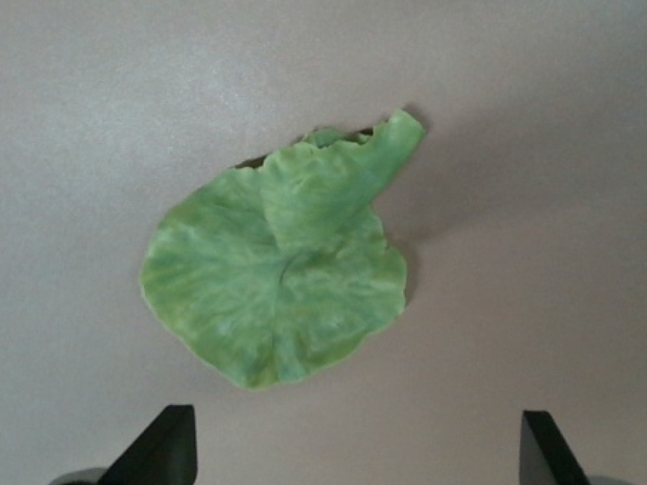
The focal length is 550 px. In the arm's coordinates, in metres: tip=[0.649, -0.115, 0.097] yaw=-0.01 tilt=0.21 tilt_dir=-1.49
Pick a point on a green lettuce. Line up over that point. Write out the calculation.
Green lettuce: pixel (272, 271)
Where the gripper would land: (366, 305)
Gap right in the image ≈ -0.042 m
Gap up in the image ≈ 0.017 m
Image right, in the arm's axes = (cos(yaw), sin(yaw)) = (cos(-0.01), sin(-0.01)) = (1.000, -0.010)
Image up, in the arm's axes = (-sin(yaw), cos(yaw)) = (0.010, 1.000)
Move = gap right × image right + gap up × image up = -0.042 × (1.000, -0.010) + 0.017 × (0.010, 1.000) = (-0.042, 0.017) m
Goal = tip + move = (0.649, -0.115) + (-0.042, 0.017) = (0.607, -0.098) m
Distance to move = √((-0.042)² + 0.017²) = 0.045 m
Lined up before moving (within 0.02 m)? 0.045 ≥ 0.02, so no
